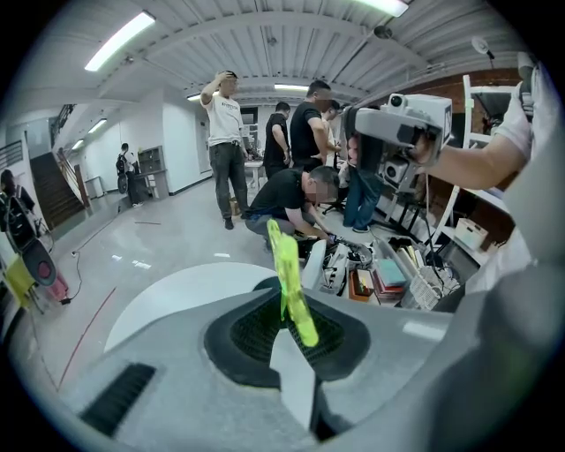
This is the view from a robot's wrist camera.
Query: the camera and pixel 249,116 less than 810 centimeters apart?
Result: yep
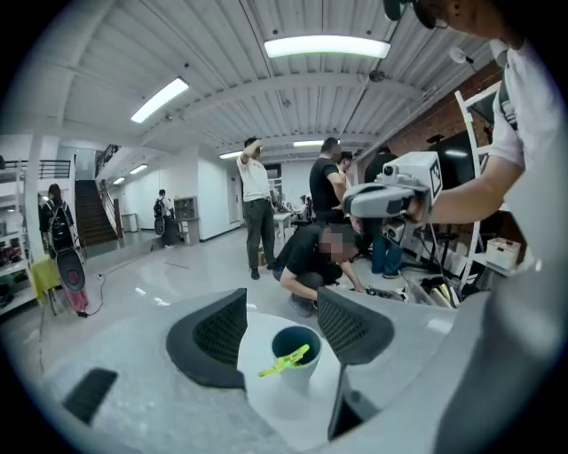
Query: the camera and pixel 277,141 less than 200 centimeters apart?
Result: nope
